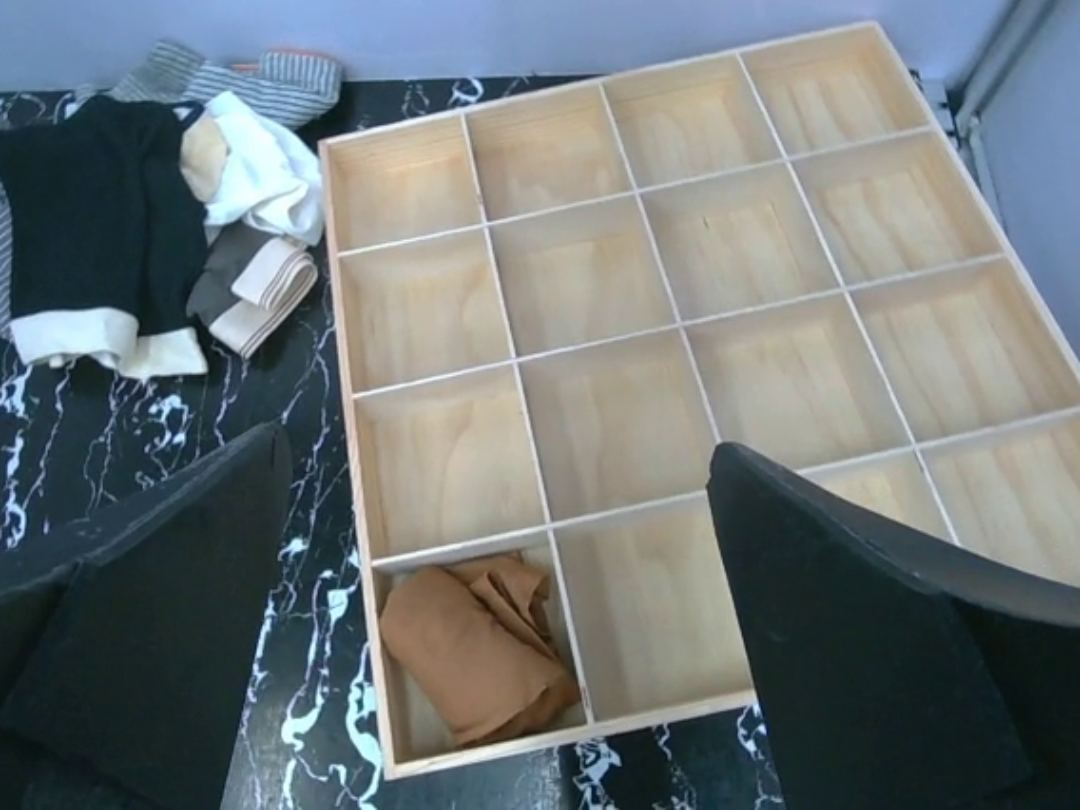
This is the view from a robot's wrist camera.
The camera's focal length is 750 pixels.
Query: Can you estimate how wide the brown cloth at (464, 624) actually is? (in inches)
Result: Approx. 3 inches.
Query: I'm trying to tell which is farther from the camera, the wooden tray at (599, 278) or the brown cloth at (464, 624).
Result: The wooden tray.
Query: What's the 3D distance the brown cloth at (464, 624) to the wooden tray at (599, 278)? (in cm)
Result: Approx. 26 centimetres.
